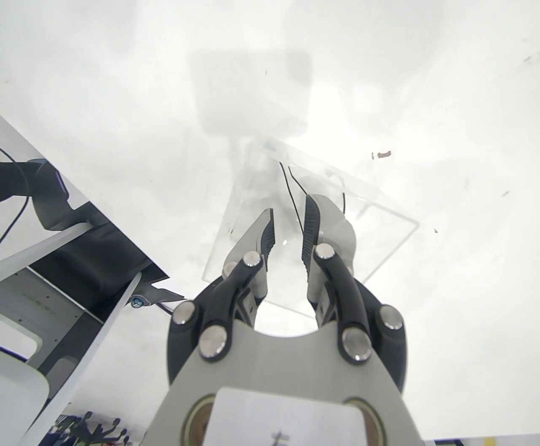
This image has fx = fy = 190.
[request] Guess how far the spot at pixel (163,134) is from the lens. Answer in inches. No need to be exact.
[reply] 5 in.
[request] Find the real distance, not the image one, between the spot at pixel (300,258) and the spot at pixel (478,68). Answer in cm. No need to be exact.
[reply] 16 cm.
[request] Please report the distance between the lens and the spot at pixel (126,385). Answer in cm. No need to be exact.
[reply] 180 cm.
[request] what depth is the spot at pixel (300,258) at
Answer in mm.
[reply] 162 mm.
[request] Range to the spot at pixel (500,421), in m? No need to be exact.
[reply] 0.28 m.
